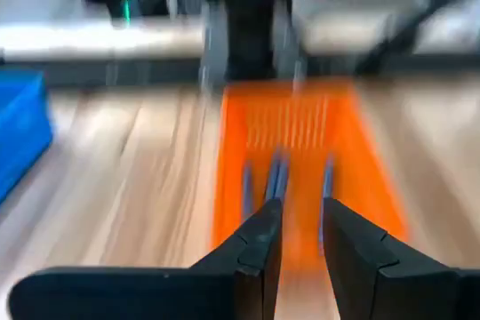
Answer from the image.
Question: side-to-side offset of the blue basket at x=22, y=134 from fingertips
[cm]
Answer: Left by 23.5 cm

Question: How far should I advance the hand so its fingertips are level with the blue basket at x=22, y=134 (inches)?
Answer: Approximately 5.7 in

